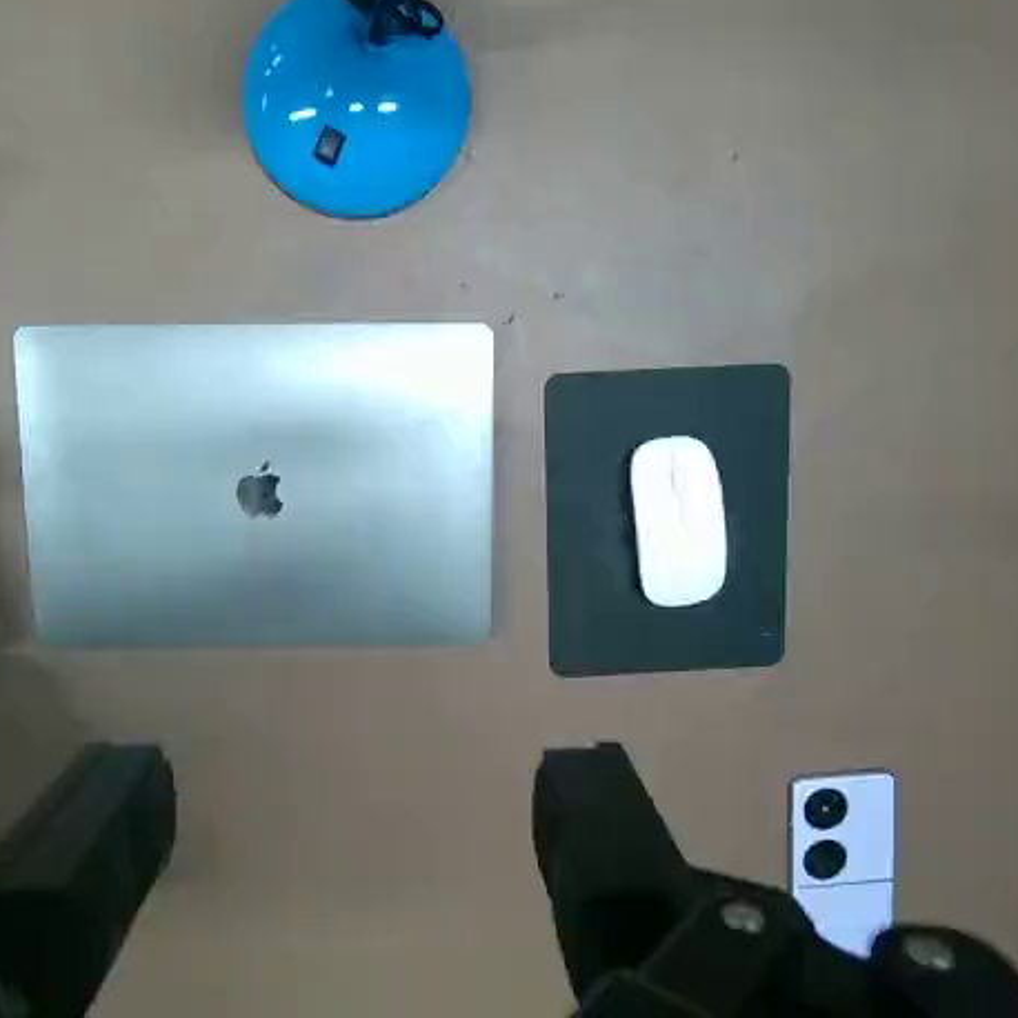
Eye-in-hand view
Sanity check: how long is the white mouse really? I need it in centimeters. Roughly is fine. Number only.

11

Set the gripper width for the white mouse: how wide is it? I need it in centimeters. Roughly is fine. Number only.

6

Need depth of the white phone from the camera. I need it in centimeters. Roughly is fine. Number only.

61

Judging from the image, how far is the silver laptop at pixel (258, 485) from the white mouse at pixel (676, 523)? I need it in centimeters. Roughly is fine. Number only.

27

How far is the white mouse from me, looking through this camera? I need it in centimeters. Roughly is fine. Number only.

55

